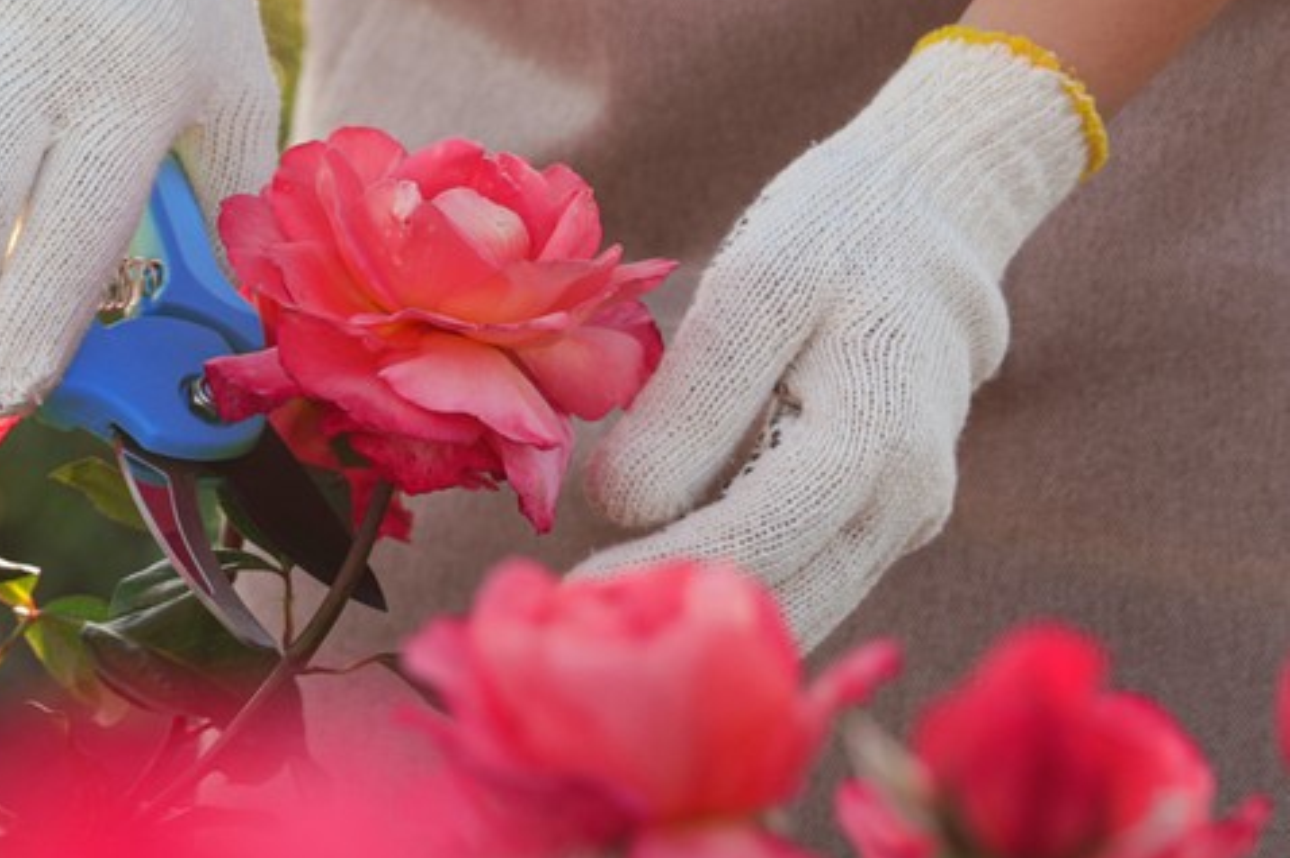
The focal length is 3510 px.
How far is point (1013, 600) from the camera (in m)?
0.954
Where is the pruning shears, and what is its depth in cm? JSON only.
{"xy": [163, 392], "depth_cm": 83.0}
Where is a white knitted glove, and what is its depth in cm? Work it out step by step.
Location: (851, 335)
Opposite edges: (705, 557), (1029, 44)
Apparent span = √((1029 - 705)² + (557 - 44)²) = 607 px
Real span ≈ 14.4 cm
Distance from the camera = focal length × real span / apparent span = 3510 × 14.4 / 607 = 83.3 cm
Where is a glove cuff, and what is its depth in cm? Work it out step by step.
Location: (980, 136)
Opposite edges: (875, 98), (1091, 171)
Apparent span = √((1091 - 875)² + (171 - 98)²) = 228 px
Real span ≈ 5.6 cm
Distance from the camera = focal length × real span / apparent span = 3510 × 5.6 / 228 = 86.2 cm
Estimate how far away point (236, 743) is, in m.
0.794
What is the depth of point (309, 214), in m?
0.764
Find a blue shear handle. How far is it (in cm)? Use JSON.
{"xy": [130, 349], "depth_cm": 84.2}
